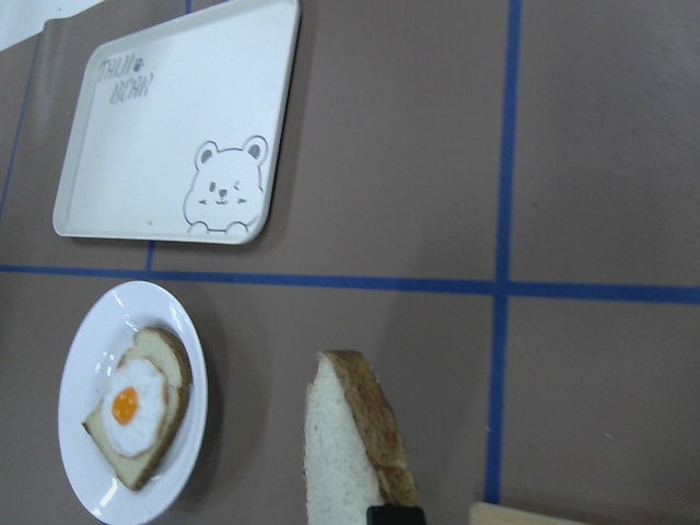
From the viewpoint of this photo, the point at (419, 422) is 0.359 metres away.
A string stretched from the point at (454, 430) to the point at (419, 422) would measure 0.026 metres.
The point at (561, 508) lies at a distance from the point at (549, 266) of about 0.148 metres.
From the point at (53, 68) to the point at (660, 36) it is 0.832 metres.
